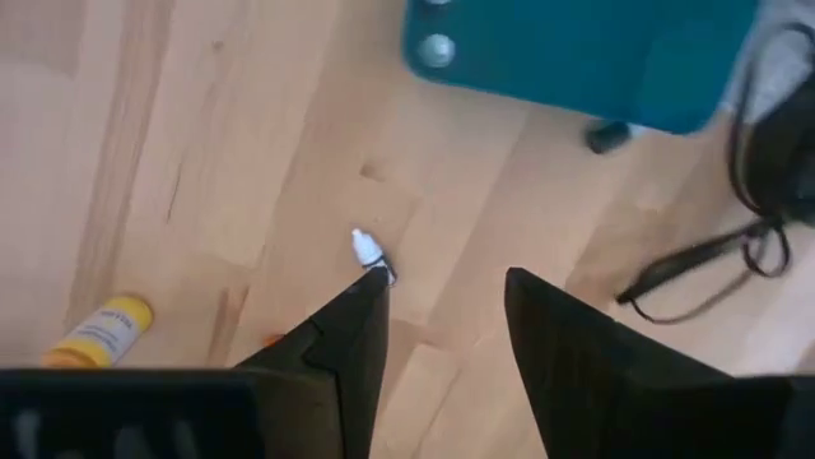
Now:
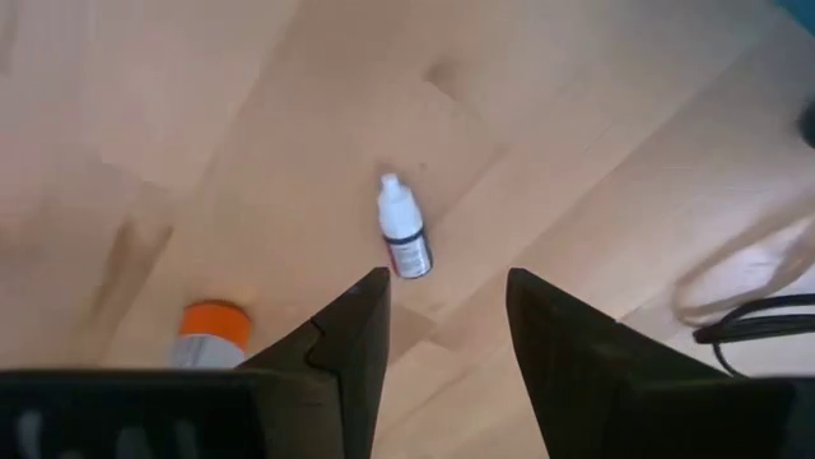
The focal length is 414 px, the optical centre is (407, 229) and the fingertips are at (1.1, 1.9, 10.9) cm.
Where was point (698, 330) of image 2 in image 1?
[617, 294]
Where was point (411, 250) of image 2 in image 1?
[383, 266]
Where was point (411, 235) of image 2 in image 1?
[375, 260]
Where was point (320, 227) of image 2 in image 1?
[326, 269]
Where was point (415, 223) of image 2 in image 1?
[378, 254]
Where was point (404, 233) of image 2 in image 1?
[371, 260]
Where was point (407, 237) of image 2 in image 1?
[372, 261]
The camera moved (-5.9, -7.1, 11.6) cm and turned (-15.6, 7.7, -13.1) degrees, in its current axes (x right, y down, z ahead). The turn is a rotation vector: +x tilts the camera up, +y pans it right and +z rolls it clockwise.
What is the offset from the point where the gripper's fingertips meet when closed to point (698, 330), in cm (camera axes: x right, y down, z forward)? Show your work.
Same point in image 1: (617, 294)
Lens distortion: small
Corrected for the turn = (617, 294) rotated by (15.6, -7.7, 13.1) degrees = (542, 218)
Shift in x = 542 - 698 = -156 px
Pixels from centre = 542 - 407 = 135 px
Depth = (focal length × move right - pixels from centre × move ahead) / shift = (414 × (-5.9) - 135 × 11.6) / (-156) = (-2442.6 - 1566) / (-156) = -4008.6 / (-156) = 25.7 cm
Right of the camera ≈ 18.3 cm
Down from the camera ≈ 6.3 cm
From the fingertips = (right, down, depth) - fingertips = (18.3, 6.3, 25.7) - (1.1, 1.9, 10.9) = (17.2, 4.4, 14.8) cm
Would closing now pinch that exact spot? no
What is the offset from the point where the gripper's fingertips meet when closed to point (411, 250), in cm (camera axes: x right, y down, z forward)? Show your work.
Same point in image 1: (383, 266)
Lens distortion: small
Corrected for the turn = (383, 266) rotated by (15.6, -7.7, 13.1) degrees = (331, 140)
Shift in y = 140 - 250 = -110 px
Pixels from centre = 140 - 229 = -89 px
Depth = (focal length × move down - pixels from centre × move ahead) / shift = (414 × (-7.1) - (-89) × 11.6) / (-110) = (-2939.4 - (-1032.4)) / (-110) = -1907 / (-110) = 17.3 cm
Right of the camera = (x - centre x) × depth / focal length = (411 - 407) × 17.3 / 414 = 0.2 cm
Down from the camera = (y - centre y) × depth / focal length = (250 - 229) × 17.3 / 414 = 0.9 cm
From the fingertips = (right, down, depth) - fingertips = (0.2, 0.9, 17.3) - (1.1, 1.9, 10.9) = (-0.9, -1.0, 6.4) cm
Would closing now pinch that exact spot? no
